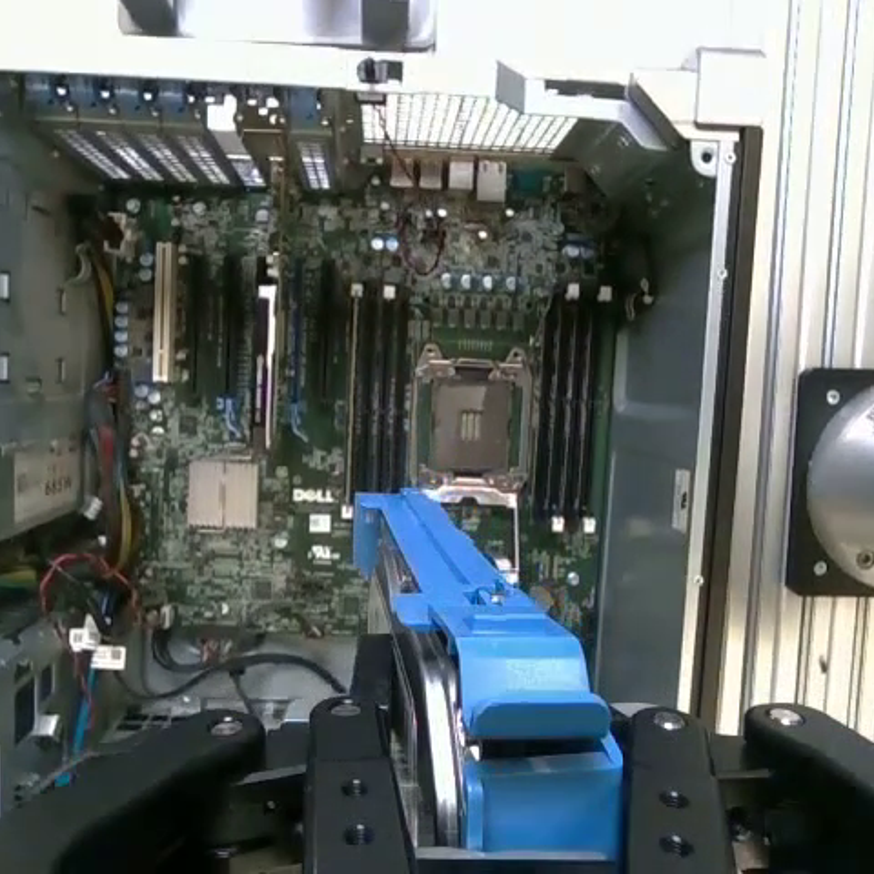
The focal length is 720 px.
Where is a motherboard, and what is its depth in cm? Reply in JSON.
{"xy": [319, 354], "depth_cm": 46.8}
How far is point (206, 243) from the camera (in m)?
0.463
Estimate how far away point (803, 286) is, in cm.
50.3
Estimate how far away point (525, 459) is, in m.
0.478
